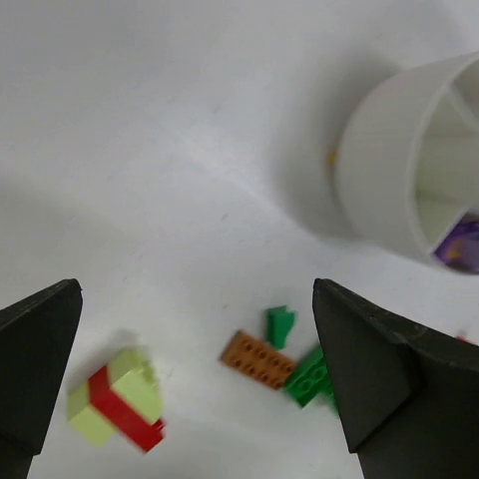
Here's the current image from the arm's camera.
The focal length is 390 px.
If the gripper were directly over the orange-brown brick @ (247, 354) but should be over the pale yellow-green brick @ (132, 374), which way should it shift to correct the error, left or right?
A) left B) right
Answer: A
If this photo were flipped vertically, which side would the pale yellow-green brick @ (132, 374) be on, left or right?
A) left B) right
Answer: A
